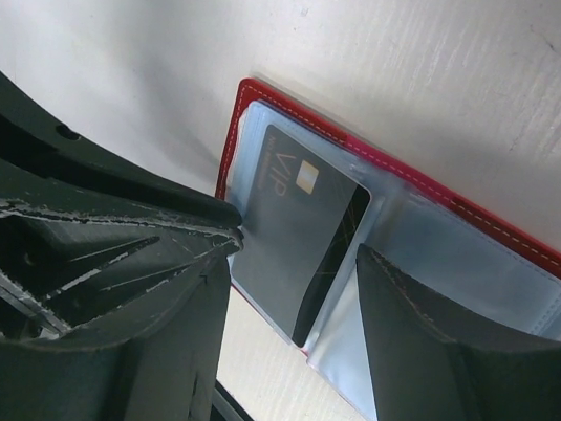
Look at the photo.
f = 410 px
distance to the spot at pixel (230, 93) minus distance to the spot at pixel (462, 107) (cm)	6.7
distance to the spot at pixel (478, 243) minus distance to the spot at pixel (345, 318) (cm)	-4.0
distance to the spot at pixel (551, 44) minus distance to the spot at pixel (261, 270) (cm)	-8.3
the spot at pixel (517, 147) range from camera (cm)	11.7
